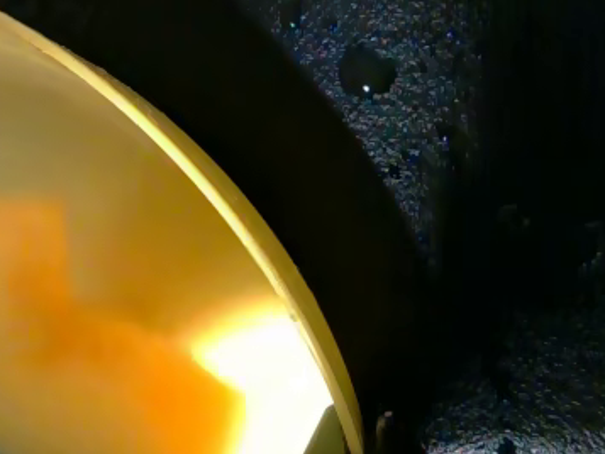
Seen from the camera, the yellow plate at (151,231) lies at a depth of 0.102 m.
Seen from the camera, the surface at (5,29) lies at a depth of 0.104 m.
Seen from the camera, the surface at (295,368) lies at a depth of 0.097 m.
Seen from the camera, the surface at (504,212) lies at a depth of 0.080 m.
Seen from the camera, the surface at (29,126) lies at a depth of 0.107 m.
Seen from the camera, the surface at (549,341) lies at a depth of 0.082 m.
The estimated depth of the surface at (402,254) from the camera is 0.088 m.
